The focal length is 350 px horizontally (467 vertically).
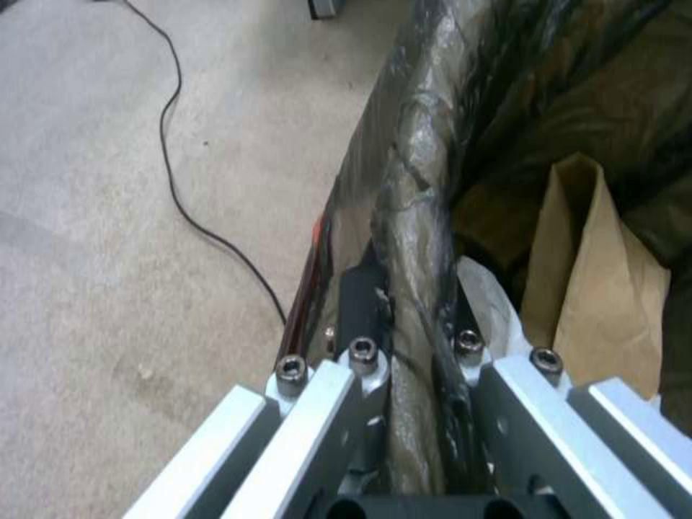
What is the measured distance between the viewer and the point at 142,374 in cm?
56.3

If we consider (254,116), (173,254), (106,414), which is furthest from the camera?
(254,116)

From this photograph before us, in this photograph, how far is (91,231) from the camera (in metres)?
0.740

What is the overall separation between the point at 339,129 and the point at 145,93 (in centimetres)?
59.4

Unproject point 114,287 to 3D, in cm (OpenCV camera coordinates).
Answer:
(-43.7, 3.2, 65.8)

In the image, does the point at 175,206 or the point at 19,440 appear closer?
the point at 19,440

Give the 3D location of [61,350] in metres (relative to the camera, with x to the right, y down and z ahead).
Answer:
(-0.505, 0.113, 0.617)

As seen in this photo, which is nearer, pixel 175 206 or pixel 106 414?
pixel 106 414

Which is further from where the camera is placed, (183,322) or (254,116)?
(254,116)

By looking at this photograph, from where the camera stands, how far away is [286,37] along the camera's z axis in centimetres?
90.8

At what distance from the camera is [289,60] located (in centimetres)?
86.0

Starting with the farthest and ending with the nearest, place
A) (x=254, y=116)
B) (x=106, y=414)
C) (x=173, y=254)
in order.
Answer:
(x=254, y=116), (x=173, y=254), (x=106, y=414)

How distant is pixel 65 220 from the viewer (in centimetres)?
77.5

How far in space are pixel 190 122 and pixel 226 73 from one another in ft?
0.464

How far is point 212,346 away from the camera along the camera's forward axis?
559mm

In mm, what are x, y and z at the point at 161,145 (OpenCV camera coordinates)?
(-435, -206, 821)

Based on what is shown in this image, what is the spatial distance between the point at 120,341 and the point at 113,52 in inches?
33.11

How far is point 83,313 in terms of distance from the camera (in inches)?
25.36

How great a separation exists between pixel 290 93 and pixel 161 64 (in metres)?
0.463

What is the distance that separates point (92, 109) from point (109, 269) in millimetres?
494

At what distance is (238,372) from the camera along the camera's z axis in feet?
1.740

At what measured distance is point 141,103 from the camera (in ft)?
3.035

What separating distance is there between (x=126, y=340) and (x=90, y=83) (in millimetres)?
766
